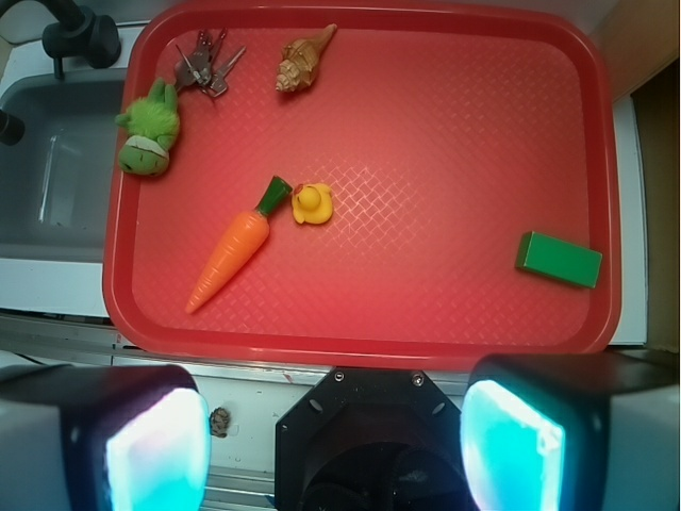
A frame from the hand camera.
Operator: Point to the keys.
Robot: (205, 66)
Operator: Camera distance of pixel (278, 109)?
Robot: 297mm
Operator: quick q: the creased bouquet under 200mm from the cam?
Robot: I can't spot any creased bouquet.
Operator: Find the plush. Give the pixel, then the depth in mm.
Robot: (149, 129), 267mm
